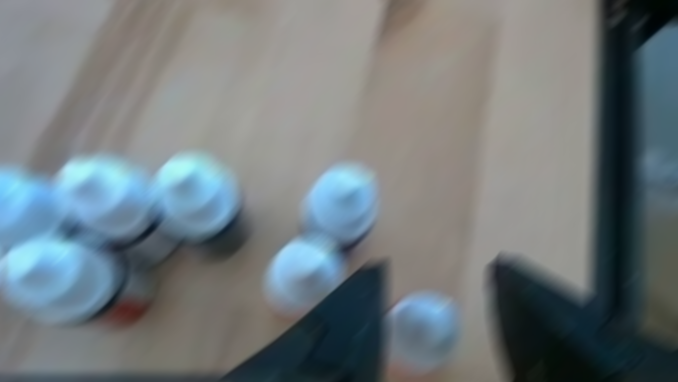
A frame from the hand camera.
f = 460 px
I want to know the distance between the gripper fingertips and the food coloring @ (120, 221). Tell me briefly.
About 2.9 in.

